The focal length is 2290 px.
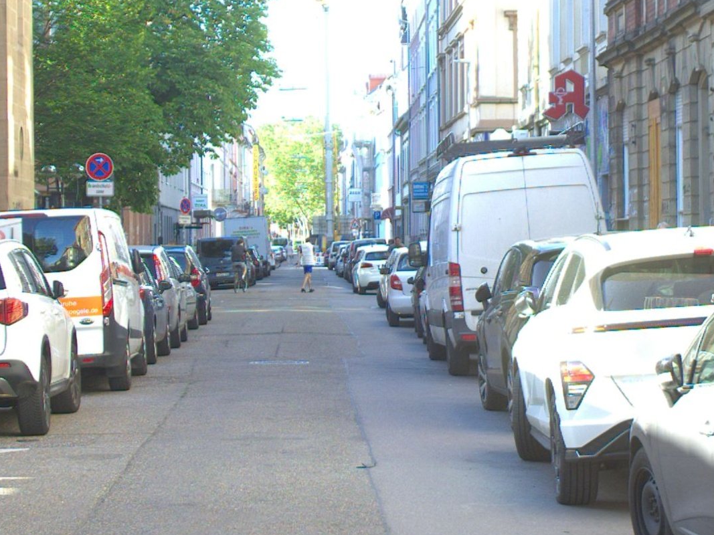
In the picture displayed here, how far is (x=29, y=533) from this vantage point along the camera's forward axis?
39.4 ft

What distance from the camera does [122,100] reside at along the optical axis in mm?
54926

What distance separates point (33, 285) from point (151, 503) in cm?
522

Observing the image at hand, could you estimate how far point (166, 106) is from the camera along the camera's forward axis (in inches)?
2545

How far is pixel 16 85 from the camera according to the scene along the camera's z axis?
4942 centimetres

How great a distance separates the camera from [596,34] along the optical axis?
46.9 metres

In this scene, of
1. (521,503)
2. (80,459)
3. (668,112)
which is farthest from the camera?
(668,112)

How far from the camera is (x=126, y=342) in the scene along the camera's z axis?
78.2 ft

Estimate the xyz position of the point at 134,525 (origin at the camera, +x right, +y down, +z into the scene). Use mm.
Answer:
(-1201, 1384, 12354)

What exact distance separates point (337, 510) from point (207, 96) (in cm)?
5355

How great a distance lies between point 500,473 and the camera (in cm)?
1549

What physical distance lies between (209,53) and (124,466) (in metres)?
51.0

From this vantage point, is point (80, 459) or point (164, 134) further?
point (164, 134)

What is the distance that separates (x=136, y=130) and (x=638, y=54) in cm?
2006

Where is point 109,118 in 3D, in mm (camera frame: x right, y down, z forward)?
(-6470, -3863, 59915)

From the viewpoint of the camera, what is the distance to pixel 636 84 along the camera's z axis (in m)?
40.0

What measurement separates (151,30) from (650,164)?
21001 millimetres

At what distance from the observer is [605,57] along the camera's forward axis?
4528cm

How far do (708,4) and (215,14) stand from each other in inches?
1448

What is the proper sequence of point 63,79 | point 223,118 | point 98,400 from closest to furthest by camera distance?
point 98,400 → point 63,79 → point 223,118

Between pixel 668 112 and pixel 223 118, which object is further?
pixel 223 118

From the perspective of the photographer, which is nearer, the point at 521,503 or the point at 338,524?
the point at 338,524

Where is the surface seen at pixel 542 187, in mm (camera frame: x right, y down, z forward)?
(2157, -921, 26708)
